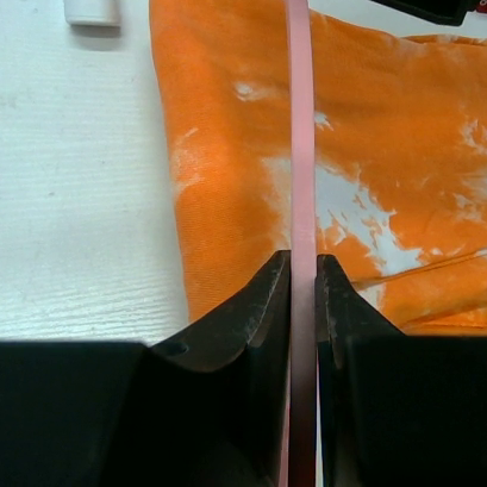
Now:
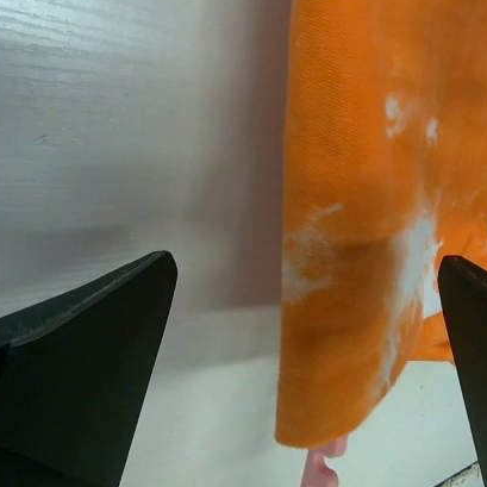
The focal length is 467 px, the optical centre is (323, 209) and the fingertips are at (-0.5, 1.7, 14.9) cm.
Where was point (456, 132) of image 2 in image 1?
[362, 127]
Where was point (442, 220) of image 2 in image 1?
[384, 194]
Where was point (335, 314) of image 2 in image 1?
[208, 200]
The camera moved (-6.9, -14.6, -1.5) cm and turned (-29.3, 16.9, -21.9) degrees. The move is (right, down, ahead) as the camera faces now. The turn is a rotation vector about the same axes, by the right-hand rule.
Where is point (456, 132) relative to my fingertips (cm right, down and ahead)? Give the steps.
Same point in image 1: (362, 127)
Lens distortion: small
Corrected for the turn = (362, 127) rotated by (29.3, -16.9, 21.9) degrees = (306, -171)
Parallax in y = -171 - 132 = -303 px
Pixels from centre = -171 - 209 = -380 px
Depth = (focal length * move down - pixels from centre * move ahead) / parallax = (467 * (-14.6) - (-380) * (-1.5)) / (-303) = (-6818.2 - 570) / (-303) = -7388.2 / (-303) = 24.4 cm
Right of the camera = (x - centre x) * depth / focal length = (456 - 323) * 24.4 / 467 = 6.9 cm
Down from the camera = (y - centre y) * depth / focal length = (132 - 209) * 24.4 / 467 = -4.0 cm
Offset = (right, down, depth) - fingertips = (6.9, -4.0, 24.4) - (-0.5, 1.7, 14.9) = (7.4, -5.7, 9.5) cm
Between the fingers? no
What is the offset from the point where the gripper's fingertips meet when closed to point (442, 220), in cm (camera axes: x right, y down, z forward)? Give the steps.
Same point in image 1: (384, 194)
Lens distortion: small
Corrected for the turn = (384, 194) rotated by (29.3, -16.9, 21.9) degrees = (297, -68)
Parallax in y = -68 - 220 = -288 px
Pixels from centre = -68 - 209 = -277 px
Depth = (focal length * move down - pixels from centre * move ahead) / parallax = (467 * (-14.6) - (-277) * (-1.5)) / (-288) = (-6818.2 - 415.5) / (-288) = -7233.7 / (-288) = 25.1 cm
Right of the camera = (x - centre x) * depth / focal length = (442 - 323) * 25.1 / 467 = 6.4 cm
Down from the camera = (y - centre y) * depth / focal length = (220 - 209) * 25.1 / 467 = 0.6 cm
Offset = (right, down, depth) - fingertips = (6.4, 0.6, 25.1) - (-0.5, 1.7, 14.9) = (6.9, -1.1, 10.2) cm
Between the fingers? no
